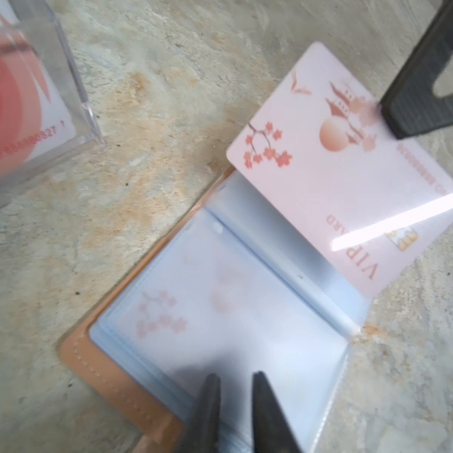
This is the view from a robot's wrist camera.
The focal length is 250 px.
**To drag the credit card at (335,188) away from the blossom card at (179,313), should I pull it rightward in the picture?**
yes

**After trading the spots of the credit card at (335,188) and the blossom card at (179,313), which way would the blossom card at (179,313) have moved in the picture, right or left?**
right

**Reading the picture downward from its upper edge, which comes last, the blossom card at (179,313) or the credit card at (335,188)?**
the blossom card

